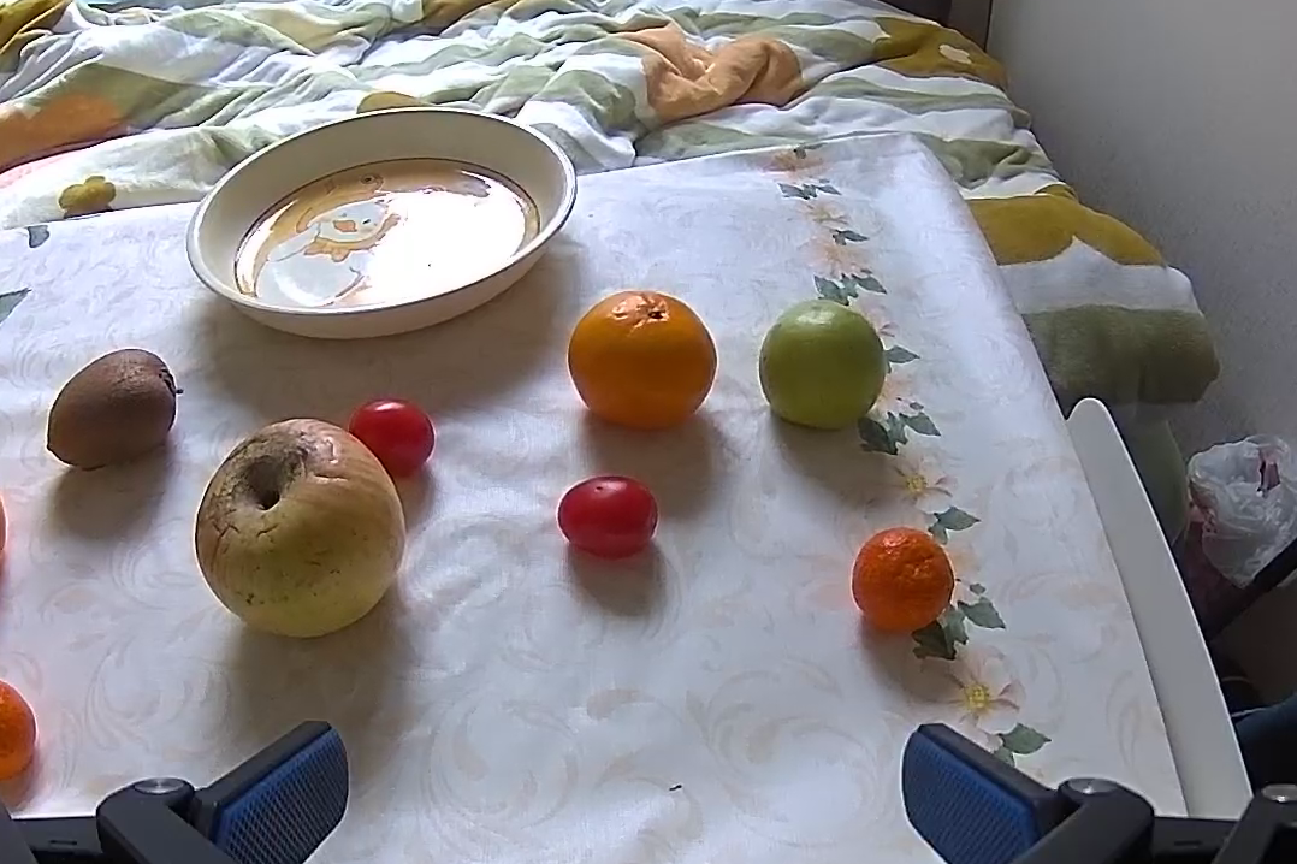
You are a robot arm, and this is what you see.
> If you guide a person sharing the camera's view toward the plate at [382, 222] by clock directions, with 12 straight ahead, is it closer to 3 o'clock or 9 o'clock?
9 o'clock
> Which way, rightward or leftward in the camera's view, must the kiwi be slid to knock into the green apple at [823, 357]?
rightward
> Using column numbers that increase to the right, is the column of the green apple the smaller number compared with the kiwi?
no
